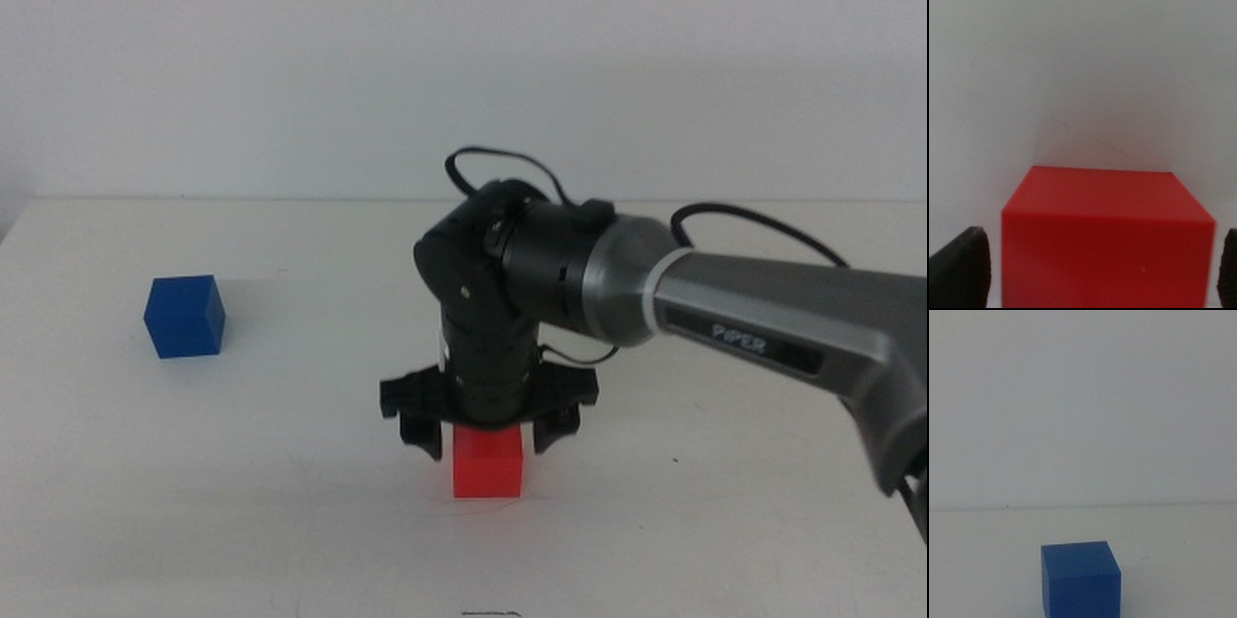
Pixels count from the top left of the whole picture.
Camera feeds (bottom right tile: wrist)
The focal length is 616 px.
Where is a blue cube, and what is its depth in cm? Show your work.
Location: (1080, 590)
Edge pixels: (1042, 593), (1119, 587)
Span in the image = √((1119 − 1042)² + (593 − 587)²) = 77 px
True span ≈ 5.6 cm
Depth = focal length × true span / span in the image = 616 × 5.6 / 77 = 44.8 cm
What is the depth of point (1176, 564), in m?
0.553
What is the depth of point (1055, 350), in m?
0.597
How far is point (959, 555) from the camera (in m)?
0.577
